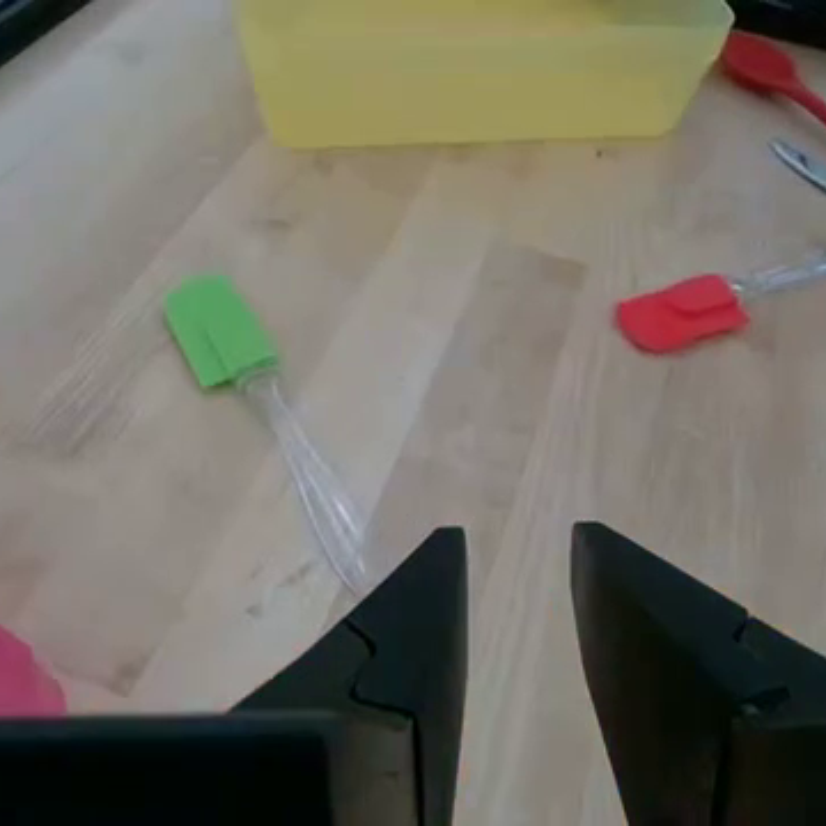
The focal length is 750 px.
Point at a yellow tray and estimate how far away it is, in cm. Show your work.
Location: (379, 72)
Opposite edges: (251, 73), (703, 73)
Span in pixels = 703 − 251 = 452 px
Actual span ≈ 23.5 cm
Depth = focal length × actual span / span in pixels = 750 × 23.5 / 452 = 39.0 cm
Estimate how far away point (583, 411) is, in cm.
30.8
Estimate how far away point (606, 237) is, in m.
0.373
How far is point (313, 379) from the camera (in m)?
0.306
